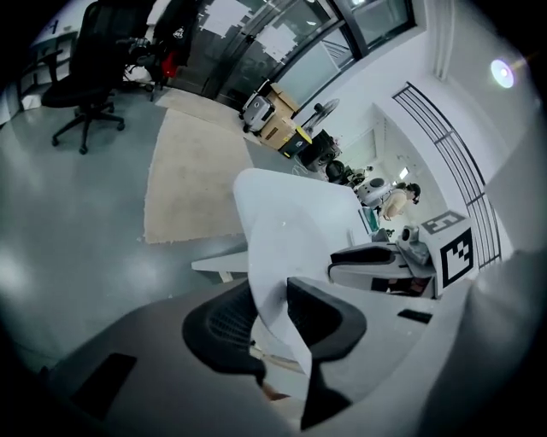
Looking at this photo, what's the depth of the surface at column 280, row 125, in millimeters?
1769 millimeters
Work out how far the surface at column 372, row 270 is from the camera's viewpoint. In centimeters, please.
12.8 centimeters
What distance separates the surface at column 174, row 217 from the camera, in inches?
28.6 inches
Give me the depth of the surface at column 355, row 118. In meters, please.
2.621 meters
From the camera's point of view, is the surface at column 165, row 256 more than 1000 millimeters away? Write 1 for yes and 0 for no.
0
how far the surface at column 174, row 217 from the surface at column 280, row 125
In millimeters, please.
1929 millimeters
